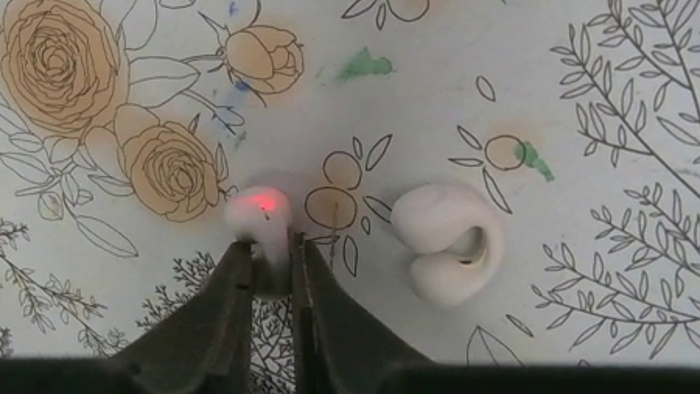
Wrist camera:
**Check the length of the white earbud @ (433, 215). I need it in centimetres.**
about 2.9 cm

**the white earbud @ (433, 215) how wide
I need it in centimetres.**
about 2.0 cm

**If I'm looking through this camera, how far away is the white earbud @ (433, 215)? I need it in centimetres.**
about 13.9 cm

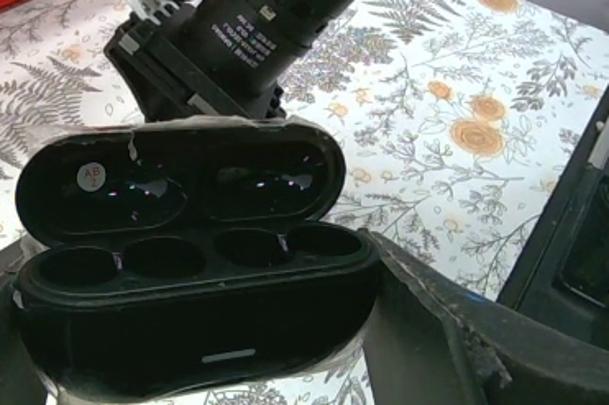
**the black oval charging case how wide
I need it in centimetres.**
about 6.2 cm

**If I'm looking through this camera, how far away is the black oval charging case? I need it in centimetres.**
about 11.4 cm

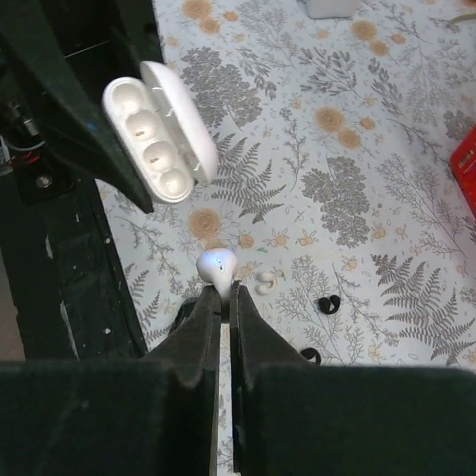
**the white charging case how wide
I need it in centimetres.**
about 3.9 cm

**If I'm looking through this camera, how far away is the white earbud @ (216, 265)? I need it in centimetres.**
about 14.1 cm

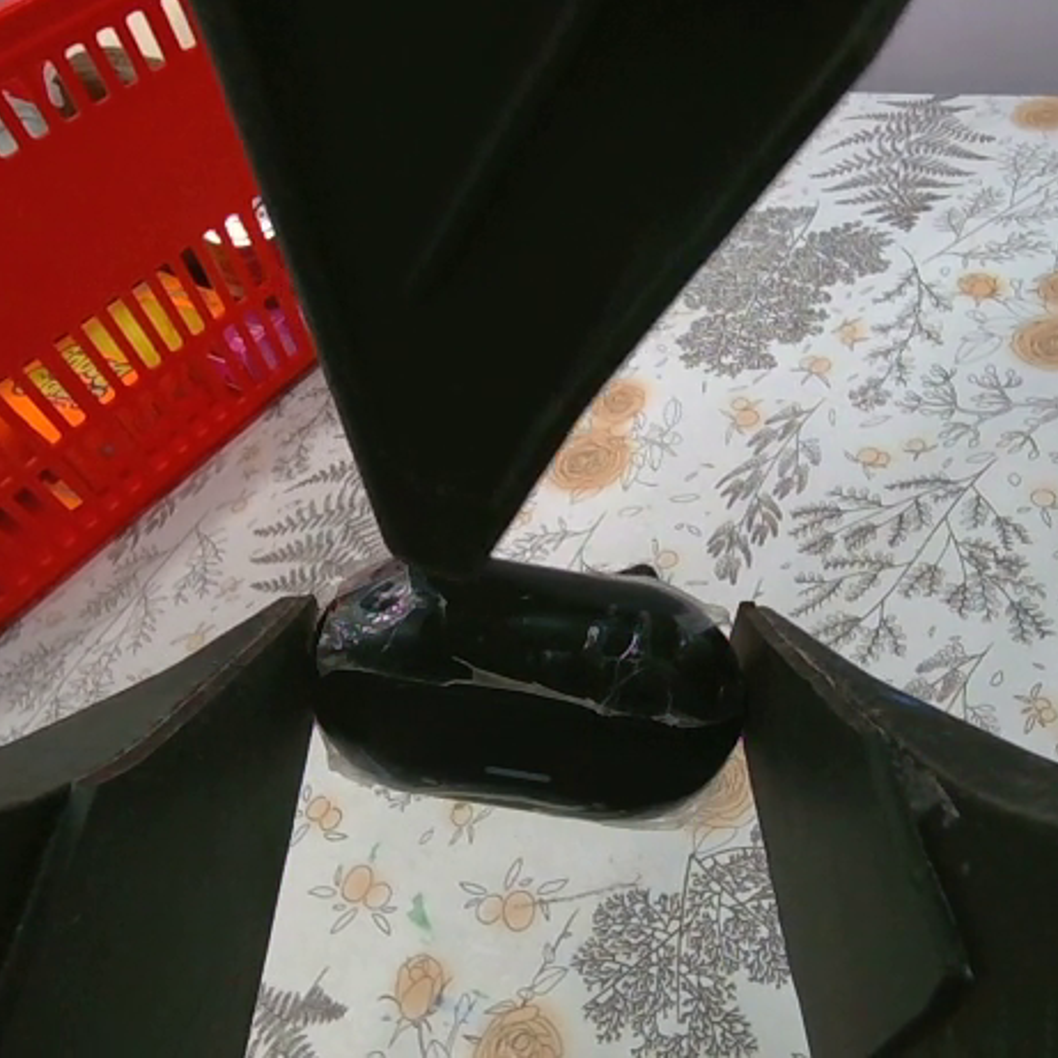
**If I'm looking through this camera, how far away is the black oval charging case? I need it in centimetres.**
about 12.6 cm

